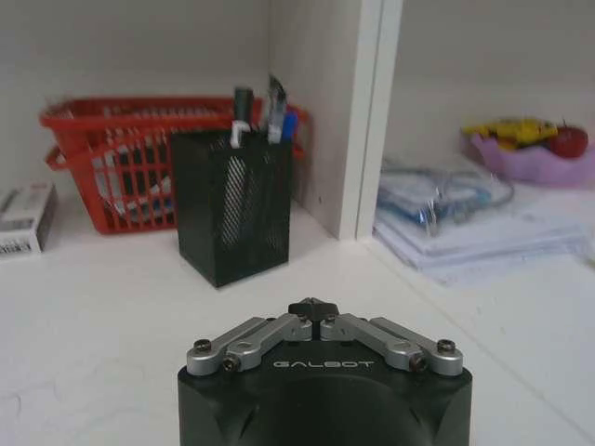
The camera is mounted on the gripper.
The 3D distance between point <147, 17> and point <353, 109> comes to 289 mm.
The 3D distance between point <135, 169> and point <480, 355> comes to 303 mm.
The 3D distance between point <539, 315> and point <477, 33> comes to 524 mm.
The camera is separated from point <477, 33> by 599 mm.
